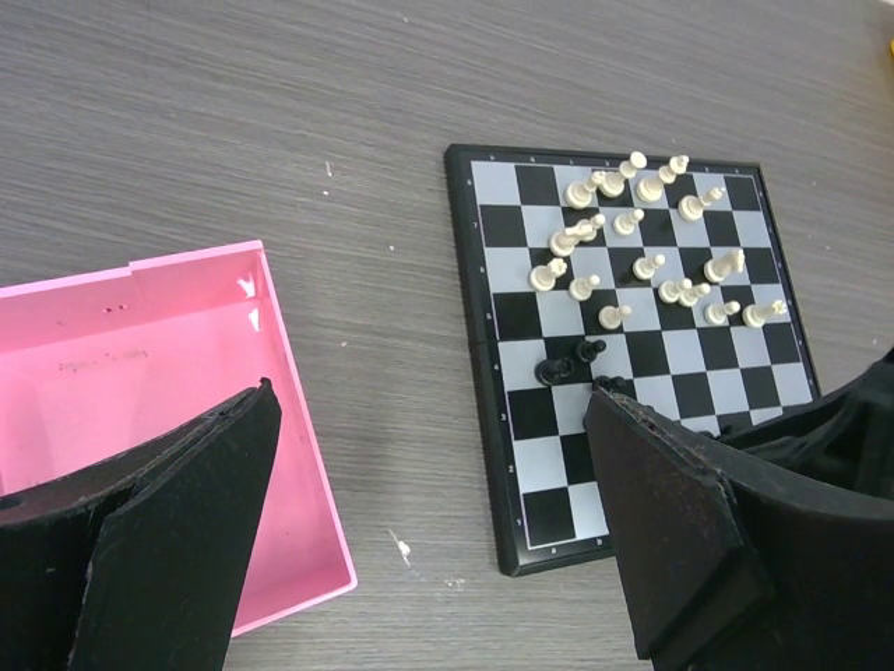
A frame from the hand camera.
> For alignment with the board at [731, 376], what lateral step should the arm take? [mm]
The left/right displacement of the board at [731, 376] relative to the tool tip is 211 mm to the right.
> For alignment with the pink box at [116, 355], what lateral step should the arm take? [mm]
The left/right displacement of the pink box at [116, 355] relative to the tool tip is 177 mm to the left.
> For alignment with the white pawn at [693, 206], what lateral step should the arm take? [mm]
The left/right displacement of the white pawn at [693, 206] relative to the tool tip is 193 mm to the right.
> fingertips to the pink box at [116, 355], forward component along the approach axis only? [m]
The approach depth from the fingertips to the pink box at [116, 355] is about 0.102 m.
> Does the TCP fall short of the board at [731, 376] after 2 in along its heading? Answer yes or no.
Yes.
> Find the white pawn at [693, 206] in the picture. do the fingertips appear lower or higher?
In the picture, the fingertips appear lower than the white pawn at [693, 206].
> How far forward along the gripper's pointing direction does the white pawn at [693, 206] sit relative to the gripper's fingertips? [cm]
The gripper's remaining advance to be level with the white pawn at [693, 206] is 26.1 cm.
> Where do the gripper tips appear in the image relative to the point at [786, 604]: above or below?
The gripper tips appear above the point at [786, 604] in the image.
